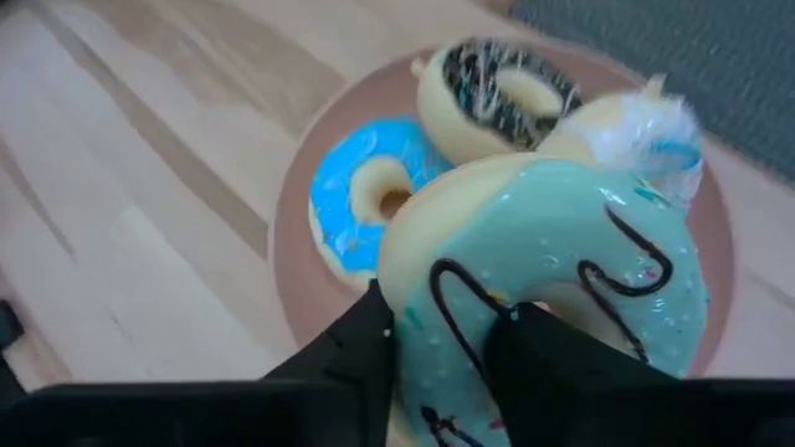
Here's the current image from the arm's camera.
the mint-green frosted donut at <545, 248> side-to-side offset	right by 2cm
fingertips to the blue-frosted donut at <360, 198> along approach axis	7cm
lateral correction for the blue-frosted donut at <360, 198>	left
